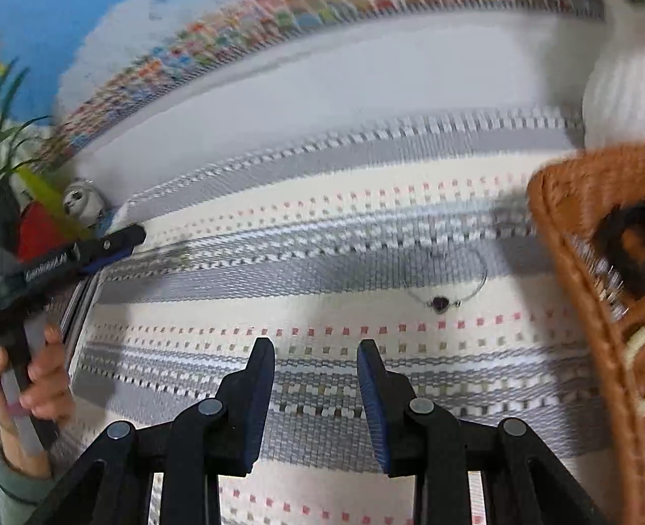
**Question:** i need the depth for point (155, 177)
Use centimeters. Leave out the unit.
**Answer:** 41.1

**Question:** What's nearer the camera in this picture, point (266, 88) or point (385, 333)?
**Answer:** point (385, 333)

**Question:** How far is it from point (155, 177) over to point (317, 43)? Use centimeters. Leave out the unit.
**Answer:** 30.9

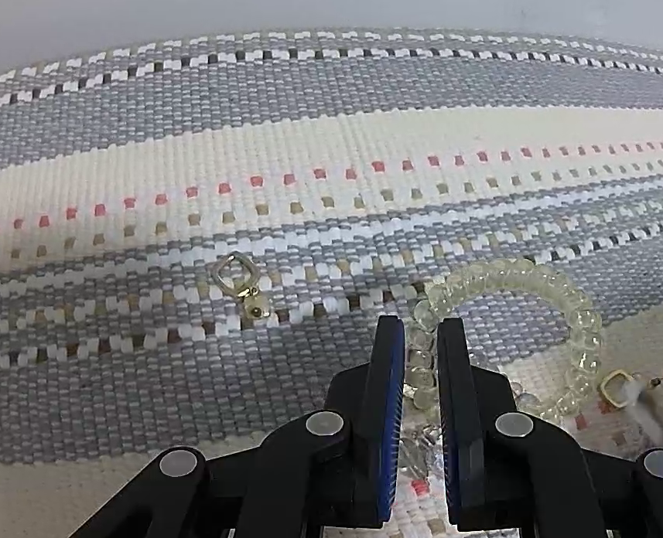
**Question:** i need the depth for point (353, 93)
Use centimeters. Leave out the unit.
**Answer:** 21.2

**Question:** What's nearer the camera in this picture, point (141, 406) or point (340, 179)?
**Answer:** point (141, 406)

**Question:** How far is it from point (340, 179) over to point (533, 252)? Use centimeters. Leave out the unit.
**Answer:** 8.7

